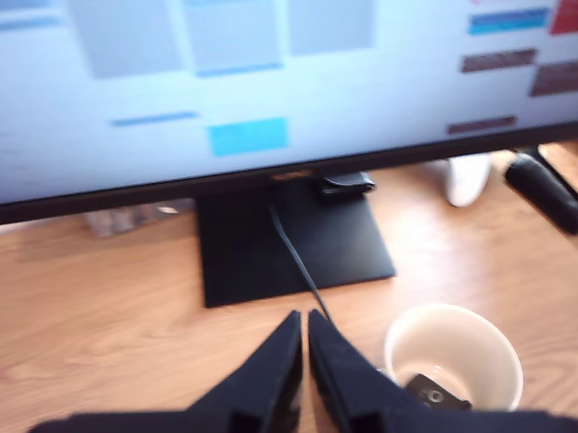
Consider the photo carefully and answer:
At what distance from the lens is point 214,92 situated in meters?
0.304

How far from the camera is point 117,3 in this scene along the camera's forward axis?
25.6 centimetres

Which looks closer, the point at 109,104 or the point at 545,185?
the point at 109,104

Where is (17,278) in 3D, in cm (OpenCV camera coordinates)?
(-27.3, 6.3, 44.7)

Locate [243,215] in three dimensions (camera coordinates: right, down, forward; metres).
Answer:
(-0.050, -0.002, 0.486)

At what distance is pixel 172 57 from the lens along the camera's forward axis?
28.3 cm

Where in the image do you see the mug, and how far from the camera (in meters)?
(452, 355), 0.342 meters

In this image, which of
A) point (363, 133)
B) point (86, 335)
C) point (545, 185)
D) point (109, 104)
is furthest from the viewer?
point (545, 185)

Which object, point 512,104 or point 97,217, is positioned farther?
point 97,217

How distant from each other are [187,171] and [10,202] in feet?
0.445

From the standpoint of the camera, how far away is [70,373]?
381mm

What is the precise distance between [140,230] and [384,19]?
0.329 meters

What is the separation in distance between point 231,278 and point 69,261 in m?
0.174

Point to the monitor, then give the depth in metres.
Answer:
[264, 74], 0.300 metres

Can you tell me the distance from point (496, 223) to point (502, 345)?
20.3cm

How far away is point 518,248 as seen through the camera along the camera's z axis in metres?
0.444

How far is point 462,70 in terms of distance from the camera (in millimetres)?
319

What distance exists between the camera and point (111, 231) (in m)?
0.481

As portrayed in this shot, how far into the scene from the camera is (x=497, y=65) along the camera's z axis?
1.050ft
